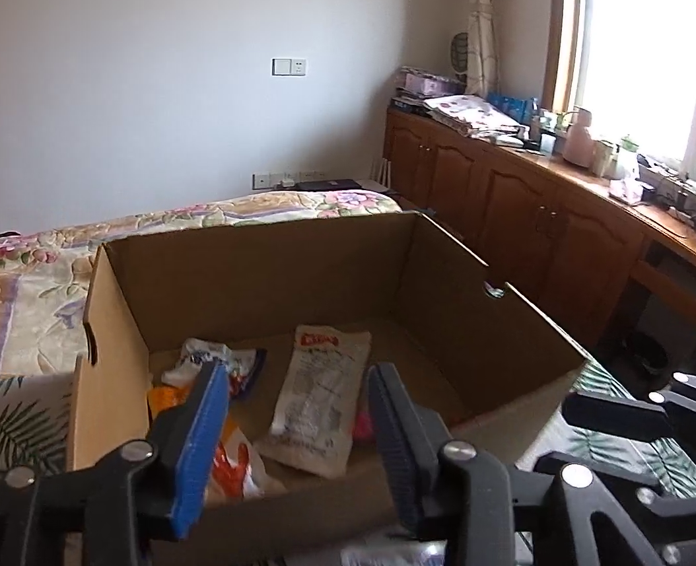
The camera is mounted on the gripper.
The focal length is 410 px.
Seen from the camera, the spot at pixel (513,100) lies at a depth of 67.1 in.
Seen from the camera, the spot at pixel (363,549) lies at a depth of 9.2 in.
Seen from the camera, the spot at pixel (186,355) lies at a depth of 13.5 in.
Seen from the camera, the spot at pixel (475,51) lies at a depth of 67.9 in.
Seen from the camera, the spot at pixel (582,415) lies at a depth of 6.4 in.
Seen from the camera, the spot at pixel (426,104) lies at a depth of 68.4 in.
